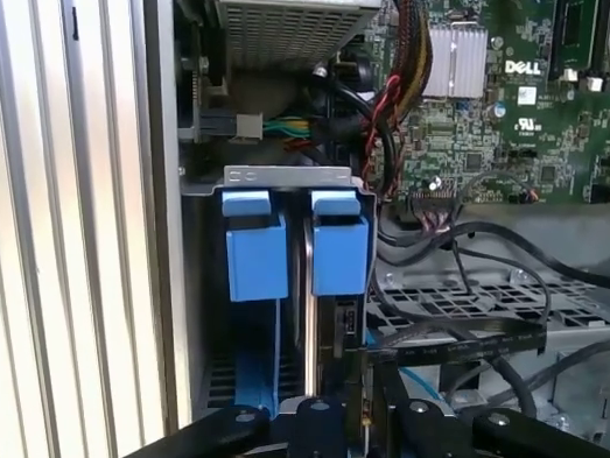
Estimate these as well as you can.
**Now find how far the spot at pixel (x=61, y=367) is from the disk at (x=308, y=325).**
Approx. 22.7 centimeters

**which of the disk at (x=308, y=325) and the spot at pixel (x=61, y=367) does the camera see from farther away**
The spot at pixel (x=61, y=367)

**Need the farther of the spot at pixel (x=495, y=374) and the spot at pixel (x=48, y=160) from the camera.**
The spot at pixel (x=48, y=160)

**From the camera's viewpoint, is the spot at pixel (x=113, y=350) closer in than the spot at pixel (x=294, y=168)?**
No

